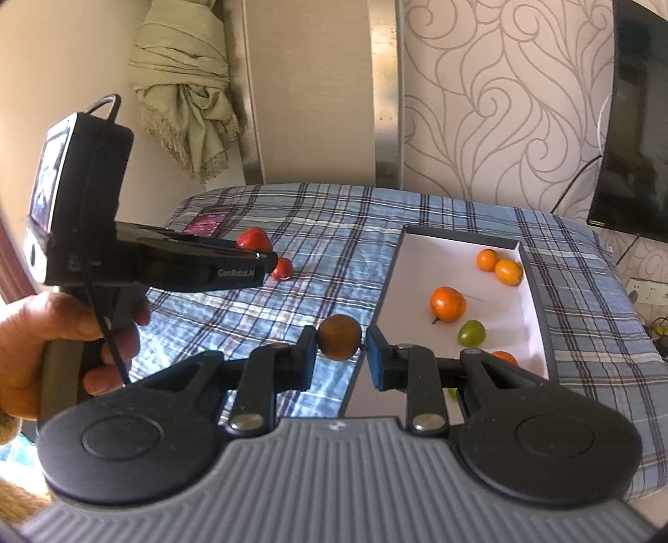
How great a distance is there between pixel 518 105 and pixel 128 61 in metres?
0.861

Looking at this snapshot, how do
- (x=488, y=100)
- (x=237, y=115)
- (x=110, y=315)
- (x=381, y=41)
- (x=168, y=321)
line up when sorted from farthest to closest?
(x=237, y=115) > (x=488, y=100) > (x=381, y=41) > (x=168, y=321) > (x=110, y=315)

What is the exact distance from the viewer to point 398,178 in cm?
64.7

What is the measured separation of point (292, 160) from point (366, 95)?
23.6cm

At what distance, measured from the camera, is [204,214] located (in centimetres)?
57.8

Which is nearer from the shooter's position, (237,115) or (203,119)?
(203,119)

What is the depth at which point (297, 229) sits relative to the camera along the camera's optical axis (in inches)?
20.41

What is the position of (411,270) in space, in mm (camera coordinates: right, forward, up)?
(94, 397, -17)

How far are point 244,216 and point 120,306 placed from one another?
44.6cm

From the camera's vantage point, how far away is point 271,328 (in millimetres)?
336

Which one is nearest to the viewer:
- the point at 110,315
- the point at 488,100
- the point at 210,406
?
the point at 210,406

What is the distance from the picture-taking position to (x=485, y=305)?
1.107 ft

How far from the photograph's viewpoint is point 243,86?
2.032 ft

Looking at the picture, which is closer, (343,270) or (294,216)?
(343,270)

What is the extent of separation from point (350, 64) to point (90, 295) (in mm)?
615

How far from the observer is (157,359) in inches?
11.14

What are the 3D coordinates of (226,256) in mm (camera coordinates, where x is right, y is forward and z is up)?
(-61, 161, 0)

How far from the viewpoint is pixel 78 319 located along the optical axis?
0.353ft

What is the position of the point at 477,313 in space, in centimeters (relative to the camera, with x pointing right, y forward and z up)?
(15.9, 32.9, -6.5)

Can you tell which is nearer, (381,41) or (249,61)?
(381,41)

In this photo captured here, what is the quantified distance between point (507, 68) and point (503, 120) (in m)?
0.121

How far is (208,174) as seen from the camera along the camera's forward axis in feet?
2.211

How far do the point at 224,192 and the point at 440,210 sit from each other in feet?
1.506
